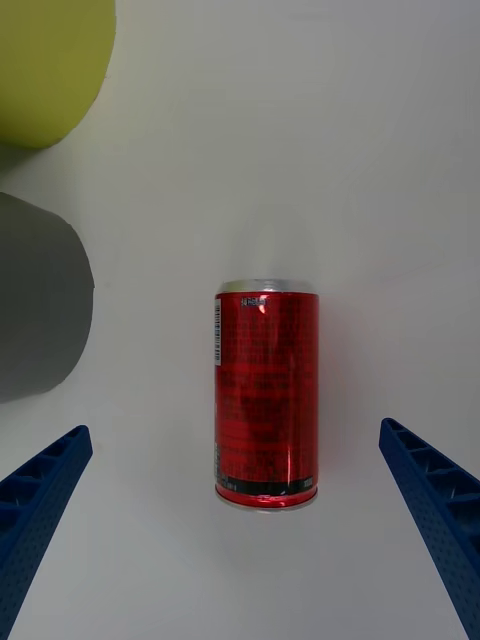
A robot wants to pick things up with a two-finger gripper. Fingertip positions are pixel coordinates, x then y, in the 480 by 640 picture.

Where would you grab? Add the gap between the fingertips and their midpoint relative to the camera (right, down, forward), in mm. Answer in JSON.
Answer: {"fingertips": [[208, 388], [358, 370]], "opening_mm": 84, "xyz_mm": [19, 30, 201]}

